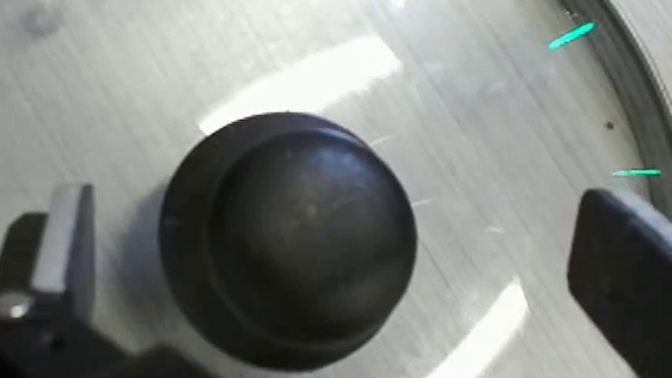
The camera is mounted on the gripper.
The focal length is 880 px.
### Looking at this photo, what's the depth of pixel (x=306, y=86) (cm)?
About 24.5 cm.

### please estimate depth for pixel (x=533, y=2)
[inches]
About 10.6 in.

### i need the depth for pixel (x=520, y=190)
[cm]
About 26.0 cm.

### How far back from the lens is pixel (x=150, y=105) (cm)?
About 23.1 cm.

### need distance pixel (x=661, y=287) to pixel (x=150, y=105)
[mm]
About 134 mm.

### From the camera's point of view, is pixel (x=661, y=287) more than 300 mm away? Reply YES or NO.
NO.

